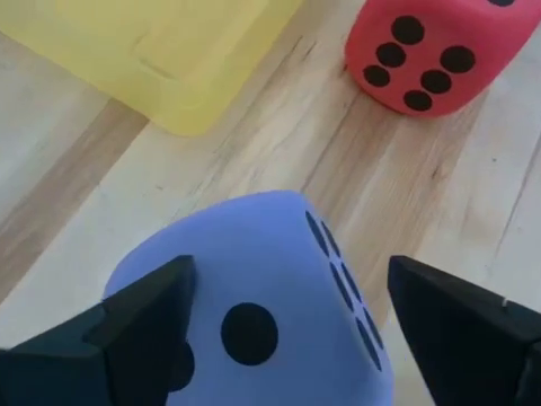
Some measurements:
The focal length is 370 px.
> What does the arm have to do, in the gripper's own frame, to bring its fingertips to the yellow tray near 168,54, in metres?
0.070 metres to the left, 0.067 metres up and 0.152 metres forward
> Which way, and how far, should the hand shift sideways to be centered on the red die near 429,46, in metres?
0.075 metres to the right
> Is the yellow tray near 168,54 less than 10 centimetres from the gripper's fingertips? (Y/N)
N
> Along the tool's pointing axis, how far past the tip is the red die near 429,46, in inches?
4.1 inches
